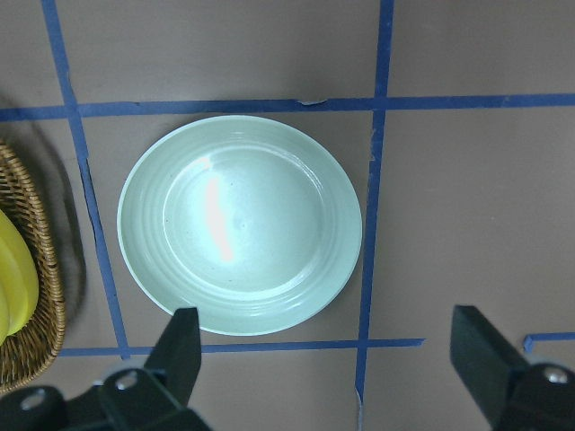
Input: Is the plate at (240,215) right of the gripper or left of it?
Output: Left.
Input: how much further does the gripper need to advance to be level with the plate at (240,215)
Output: 19.8 cm.
